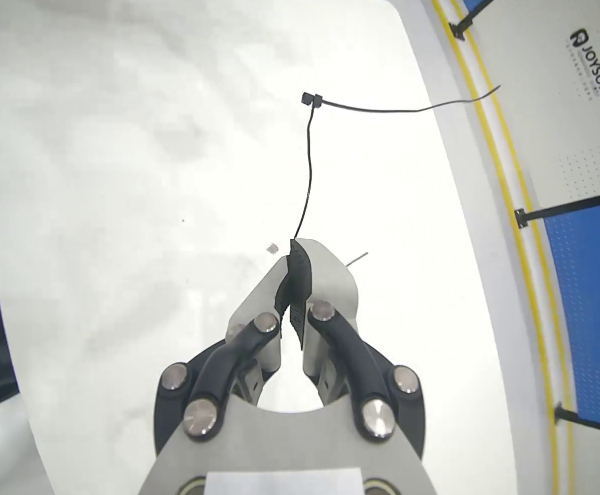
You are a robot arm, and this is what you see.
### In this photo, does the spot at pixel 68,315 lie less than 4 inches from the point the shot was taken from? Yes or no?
No

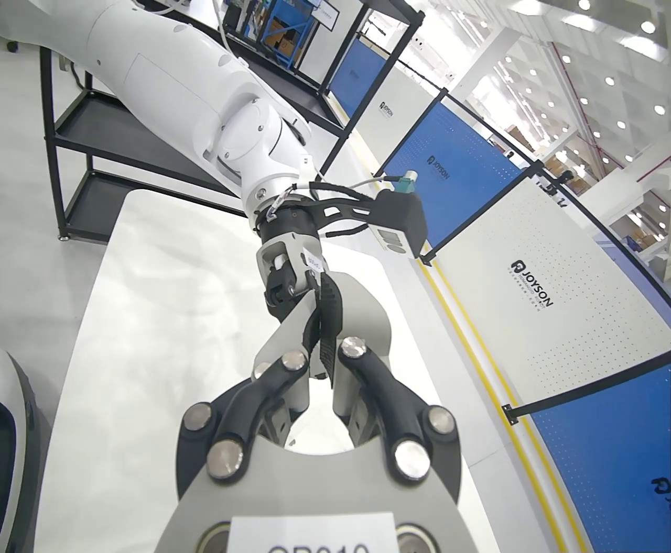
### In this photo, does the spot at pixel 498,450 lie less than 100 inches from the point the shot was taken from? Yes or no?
Yes

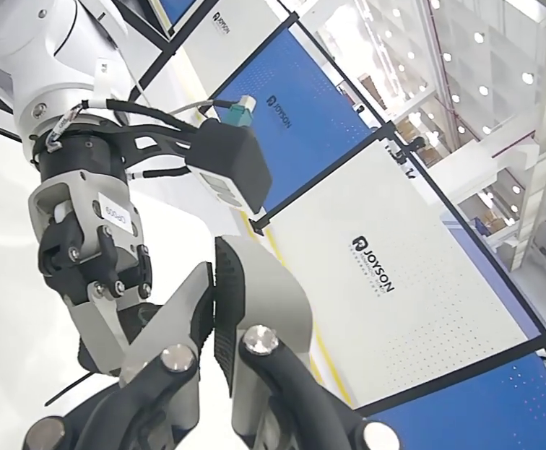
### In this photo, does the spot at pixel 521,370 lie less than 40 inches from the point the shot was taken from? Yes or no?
No

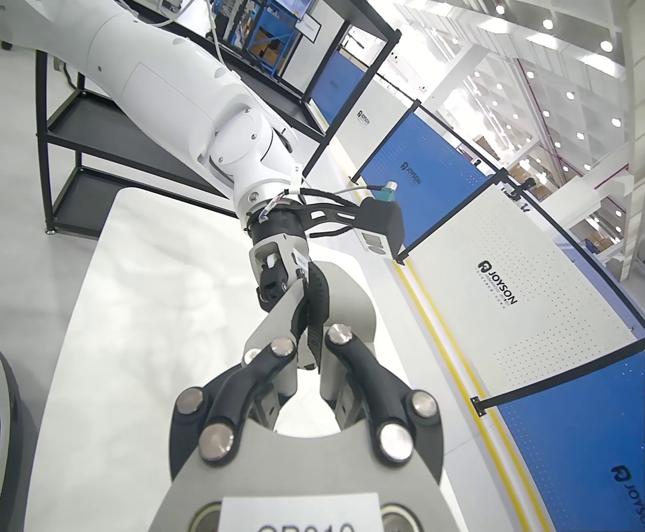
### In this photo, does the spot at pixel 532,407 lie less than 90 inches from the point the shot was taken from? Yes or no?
Yes

